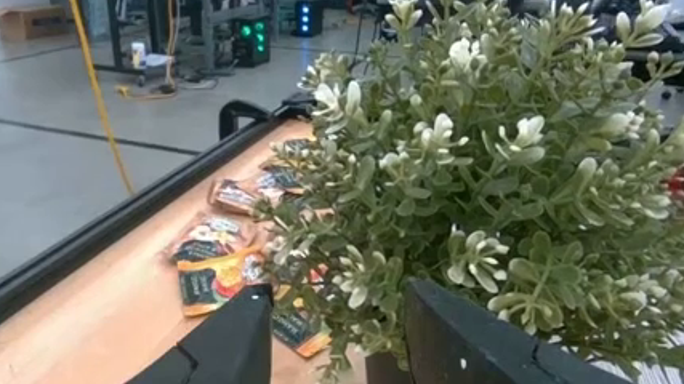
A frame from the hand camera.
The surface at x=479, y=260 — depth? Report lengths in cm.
16.1 cm
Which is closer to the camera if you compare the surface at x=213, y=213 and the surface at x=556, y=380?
the surface at x=556, y=380
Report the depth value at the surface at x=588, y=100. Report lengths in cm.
17.5 cm
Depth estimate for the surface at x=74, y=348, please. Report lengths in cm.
33.2 cm
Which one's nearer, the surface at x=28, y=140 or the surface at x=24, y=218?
the surface at x=24, y=218
